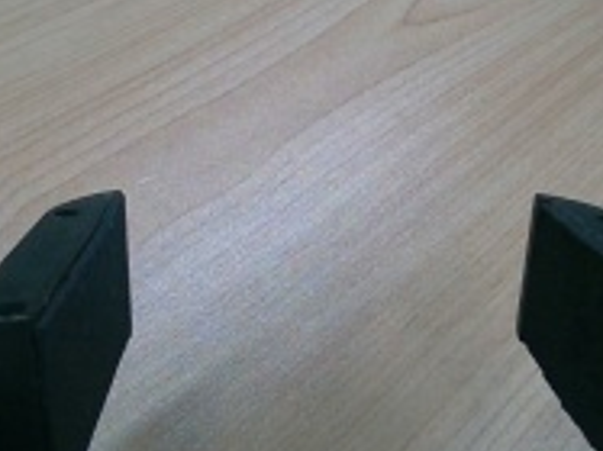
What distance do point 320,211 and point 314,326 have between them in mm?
27

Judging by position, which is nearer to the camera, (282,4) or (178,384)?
(178,384)

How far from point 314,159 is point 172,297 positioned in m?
0.046

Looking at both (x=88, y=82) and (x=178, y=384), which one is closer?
(x=178, y=384)

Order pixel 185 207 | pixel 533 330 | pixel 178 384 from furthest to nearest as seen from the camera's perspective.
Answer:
pixel 185 207 > pixel 178 384 > pixel 533 330

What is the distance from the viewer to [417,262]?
143 mm

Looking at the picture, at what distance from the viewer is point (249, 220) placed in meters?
0.143

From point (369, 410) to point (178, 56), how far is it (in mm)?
94

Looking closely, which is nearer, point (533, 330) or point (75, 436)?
point (75, 436)

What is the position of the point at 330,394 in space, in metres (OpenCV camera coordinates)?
(0.005, 0.030, 0.125)

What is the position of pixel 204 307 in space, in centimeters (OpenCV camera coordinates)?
(-1.8, 1.5, 13.1)

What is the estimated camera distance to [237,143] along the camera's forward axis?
6.06 inches

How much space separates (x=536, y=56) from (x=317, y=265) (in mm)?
90

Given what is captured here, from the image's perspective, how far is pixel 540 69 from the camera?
0.181 m

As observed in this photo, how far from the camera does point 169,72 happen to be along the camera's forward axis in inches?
6.43

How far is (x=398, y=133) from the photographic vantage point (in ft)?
0.532

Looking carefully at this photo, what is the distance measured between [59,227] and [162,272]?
0.048 metres

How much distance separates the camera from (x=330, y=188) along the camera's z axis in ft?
0.494

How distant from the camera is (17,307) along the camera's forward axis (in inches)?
2.71

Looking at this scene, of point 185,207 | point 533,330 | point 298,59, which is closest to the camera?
point 533,330

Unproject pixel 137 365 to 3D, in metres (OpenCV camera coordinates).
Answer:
(-0.029, 0.025, 0.123)

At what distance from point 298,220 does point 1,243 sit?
0.192 ft

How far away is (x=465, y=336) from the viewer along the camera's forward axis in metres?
0.135
